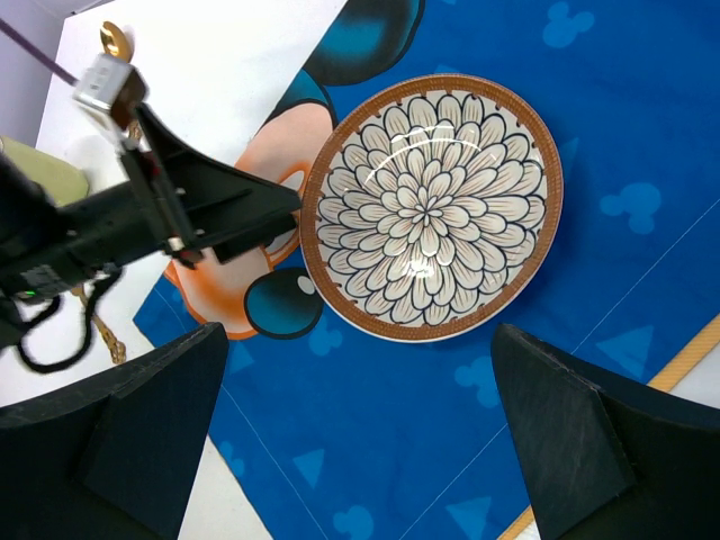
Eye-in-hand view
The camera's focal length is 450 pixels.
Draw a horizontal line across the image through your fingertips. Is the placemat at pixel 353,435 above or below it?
below
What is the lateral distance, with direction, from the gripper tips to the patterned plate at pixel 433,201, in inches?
2.4 right
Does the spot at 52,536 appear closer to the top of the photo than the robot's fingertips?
no
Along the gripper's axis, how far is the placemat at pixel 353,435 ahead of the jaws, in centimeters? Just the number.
5.0
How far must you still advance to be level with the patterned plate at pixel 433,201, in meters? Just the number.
0.188
